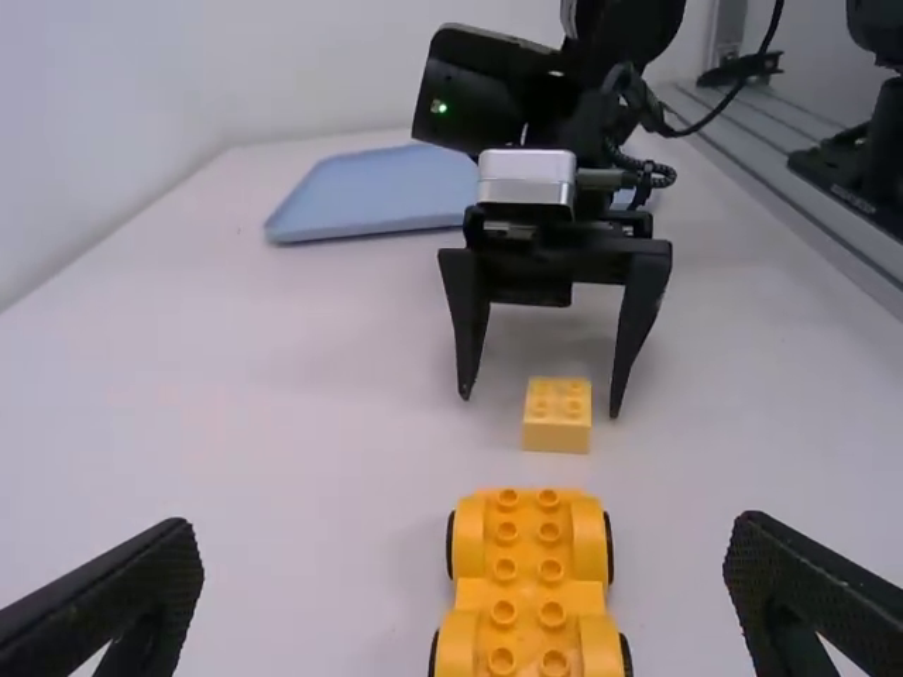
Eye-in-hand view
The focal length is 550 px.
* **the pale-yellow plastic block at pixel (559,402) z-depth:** 27 cm
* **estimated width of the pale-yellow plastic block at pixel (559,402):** 3 cm
